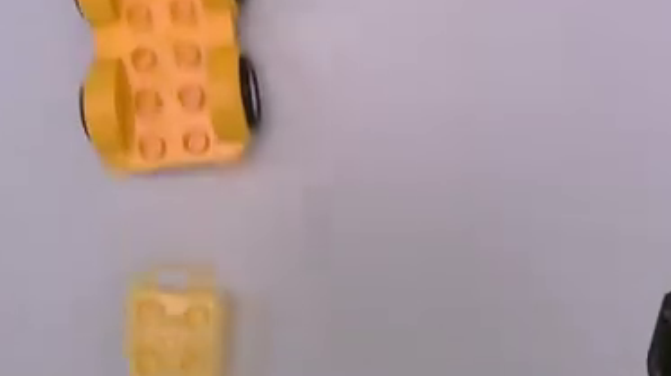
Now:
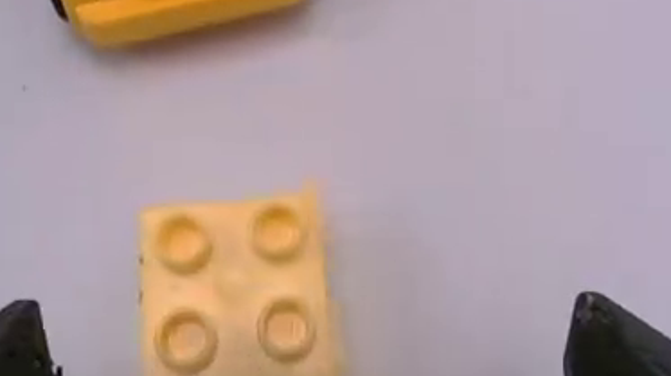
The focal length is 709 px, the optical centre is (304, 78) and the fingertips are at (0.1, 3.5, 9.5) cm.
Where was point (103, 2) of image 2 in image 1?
[120, 155]
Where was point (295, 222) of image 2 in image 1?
[206, 310]
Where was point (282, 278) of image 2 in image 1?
[195, 336]
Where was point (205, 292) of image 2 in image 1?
[157, 338]
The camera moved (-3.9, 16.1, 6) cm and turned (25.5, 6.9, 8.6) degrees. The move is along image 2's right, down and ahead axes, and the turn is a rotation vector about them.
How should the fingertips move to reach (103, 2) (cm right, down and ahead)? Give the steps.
Match in image 1: (120, 155)
Lens distortion: small
Corrected for the turn = (120, 155) rotated by (-25.5, -6.9, -8.6) degrees = (25, 571)
Shift in y = 571 - 2 = 569 px
Pixels from centre = 571 - 78 = 493 px
Depth = (focal length · move down - pixels from centre · move ahead) / shift = (709 · 16.1 - 493 · 6) / 569 = (11414.9 - 2958) / 569 = 8456.9 / 569 = 14.9 cm
Right of the camera = (x - centre x) · depth / focal length = (103 - 304) · 14.9 / 709 = -4.2 cm
Down from the camera = (y - centre y) · depth / focal length = (2 - 78) · 14.9 / 709 = -1.6 cm
From the fingertips = (right, down, depth) - fingertips = (-4.2, -1.6, 14.9) - (0.1, 3.5, 9.5) = (-4.3, -5.1, 5.4) cm
Between the fingers? no
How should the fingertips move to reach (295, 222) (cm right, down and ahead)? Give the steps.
Match in image 1: (206, 310)
Lens distortion: small
Corrected for the turn = (206, 310) rotated by (-25.5, -6.9, -8.6) degrees = (148, 793)
Shift in y = 793 - 222 = 571 px
Pixels from centre = 793 - 78 = 715 px
Depth = (focal length · move down - pixels from centre · move ahead) / shift = (709 · 16.1 - 715 · 6) / 571 = (11414.9 - 4290) / 571 = 7124.9 / 571 = 12.5 cm
Right of the camera = (x - centre x) · depth / focal length = (295 - 304) · 12.5 / 709 = -0.2 cm
Down from the camera = (y - centre y) · depth / focal length = (222 - 78) · 12.5 / 709 = 2.5 cm
From the fingertips = (right, down, depth) - fingertips = (-0.2, 2.5, 12.5) - (0.1, 3.5, 9.5) = (-0.3, -1.0, 3.0) cm
Between the fingers? no
